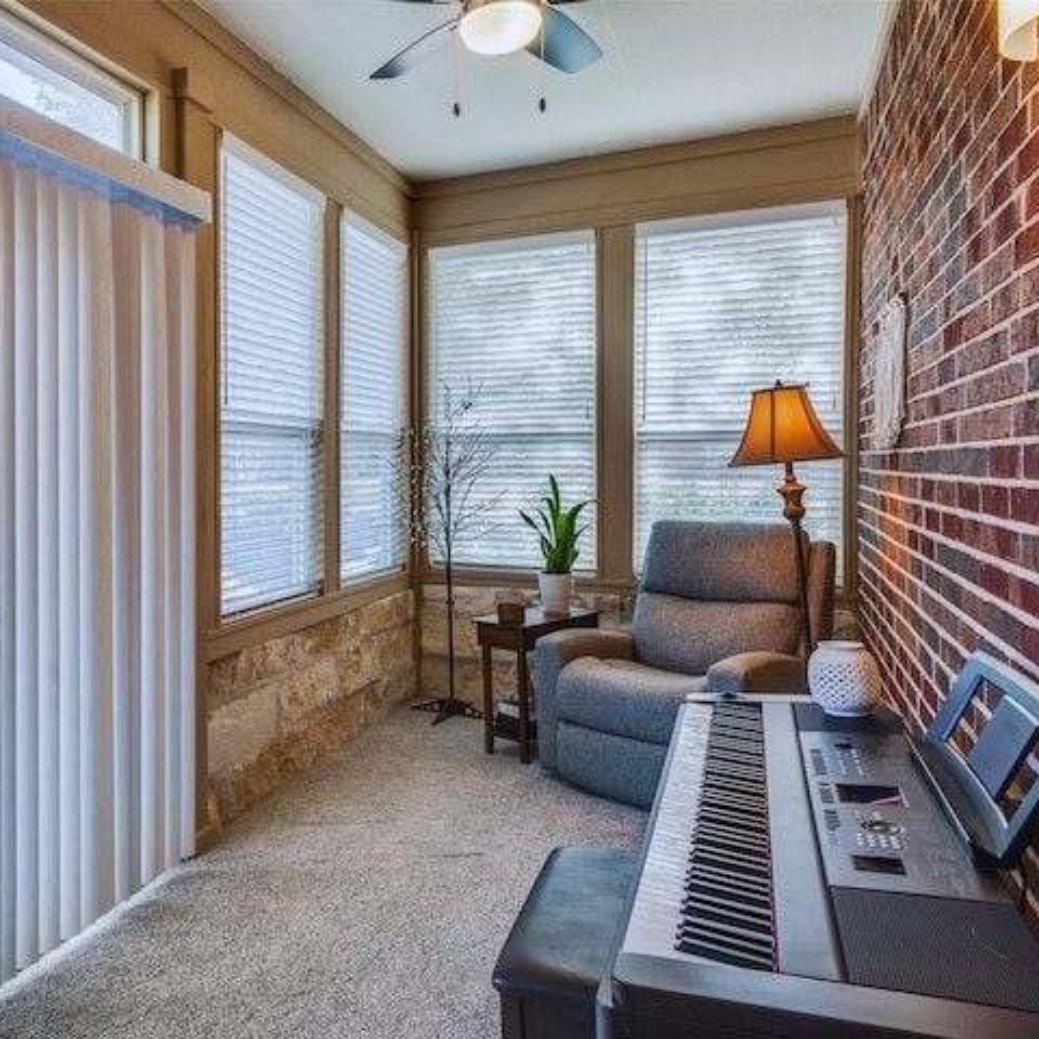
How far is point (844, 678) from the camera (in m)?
1.871
